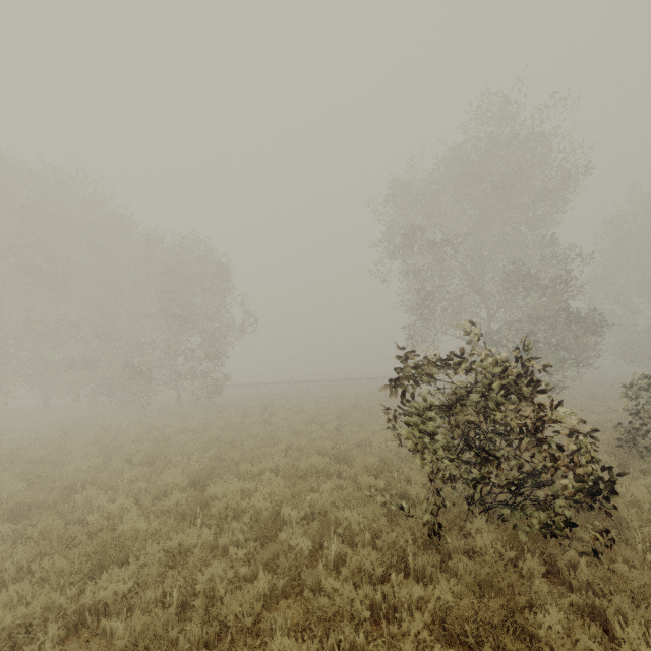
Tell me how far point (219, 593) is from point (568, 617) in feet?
14.6

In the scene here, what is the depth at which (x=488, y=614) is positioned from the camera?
3.73 meters

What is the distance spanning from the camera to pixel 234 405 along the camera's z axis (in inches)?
869

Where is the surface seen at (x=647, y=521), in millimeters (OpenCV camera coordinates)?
(5652, 3438, 5715)

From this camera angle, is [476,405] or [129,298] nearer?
[476,405]

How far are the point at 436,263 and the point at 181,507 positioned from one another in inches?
623

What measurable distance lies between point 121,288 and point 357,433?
1785cm

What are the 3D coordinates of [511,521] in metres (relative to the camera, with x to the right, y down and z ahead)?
(3.41, 3.60, 5.98)

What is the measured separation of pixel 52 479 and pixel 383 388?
32.2ft

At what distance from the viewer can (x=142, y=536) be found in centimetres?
570

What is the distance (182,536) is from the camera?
17.9ft

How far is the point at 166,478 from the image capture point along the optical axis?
7.98 m

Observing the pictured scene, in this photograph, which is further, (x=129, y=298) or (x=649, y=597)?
(x=129, y=298)

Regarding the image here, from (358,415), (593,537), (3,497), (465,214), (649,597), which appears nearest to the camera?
(649,597)

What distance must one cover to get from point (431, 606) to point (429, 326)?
21362 millimetres

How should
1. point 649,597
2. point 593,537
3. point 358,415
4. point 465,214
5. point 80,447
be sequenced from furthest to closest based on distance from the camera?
point 465,214
point 358,415
point 80,447
point 593,537
point 649,597

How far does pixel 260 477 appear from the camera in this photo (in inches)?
335

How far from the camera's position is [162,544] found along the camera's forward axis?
5230 mm

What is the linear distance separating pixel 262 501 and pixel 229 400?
61.4 ft

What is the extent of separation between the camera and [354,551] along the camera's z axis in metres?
4.98

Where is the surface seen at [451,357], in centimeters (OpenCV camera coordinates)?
(204, 52, 530)

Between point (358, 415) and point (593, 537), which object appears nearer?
point (593, 537)
